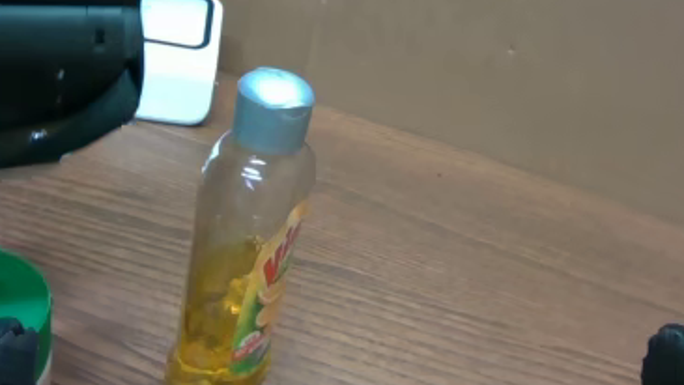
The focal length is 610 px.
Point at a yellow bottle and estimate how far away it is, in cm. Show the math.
Location: (258, 169)
Edge pixels: (194, 229), (289, 253)
Size in pixels = √((289 - 194)² + (253 - 229)²) = 98 px
Real size ≈ 4.1 cm
Depth = focal length × real size / size in pixels = 610 × 4.1 / 98 = 25.5 cm
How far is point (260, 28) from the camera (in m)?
0.640
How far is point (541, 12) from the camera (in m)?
0.571
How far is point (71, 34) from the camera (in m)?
0.192
